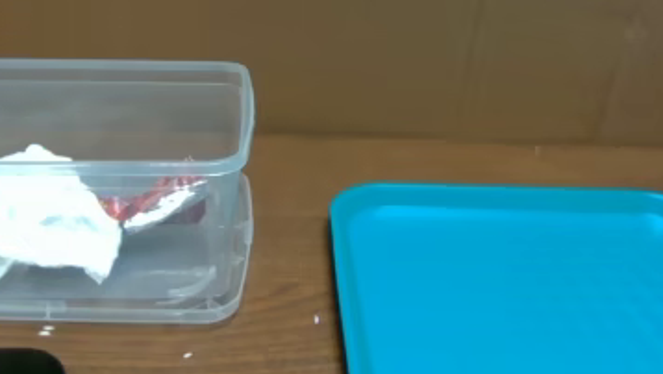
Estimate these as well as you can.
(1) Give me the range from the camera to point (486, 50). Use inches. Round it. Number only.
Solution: 24
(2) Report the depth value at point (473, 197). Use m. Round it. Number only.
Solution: 0.50
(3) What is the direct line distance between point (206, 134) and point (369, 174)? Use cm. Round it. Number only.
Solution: 15
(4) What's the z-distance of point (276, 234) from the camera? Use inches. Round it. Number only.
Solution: 18
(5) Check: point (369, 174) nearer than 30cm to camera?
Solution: no
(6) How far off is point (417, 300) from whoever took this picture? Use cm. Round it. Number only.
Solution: 39
